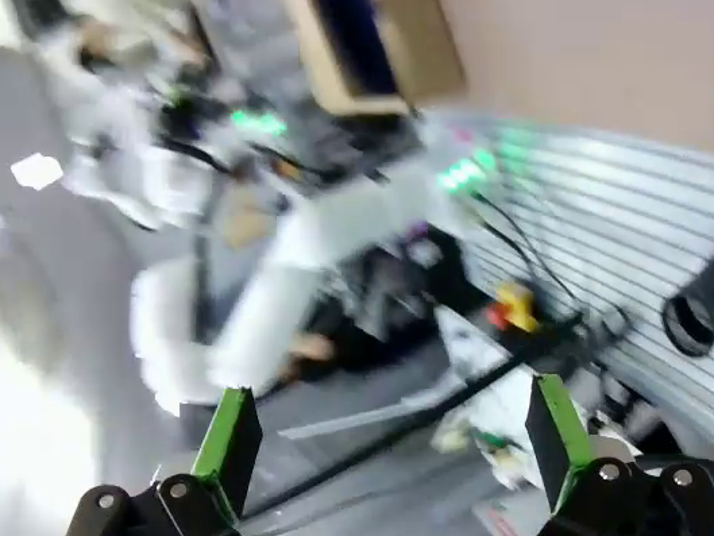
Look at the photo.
Tell me the distance from the viewpoint to the spot at pixel (707,369). 53 cm
nearer the camera? the spot at pixel (520,450) or the spot at pixel (458,207) the spot at pixel (458,207)
Tell me how far it is between the spot at pixel (458,207) and the spot at pixel (281,51). 320 cm
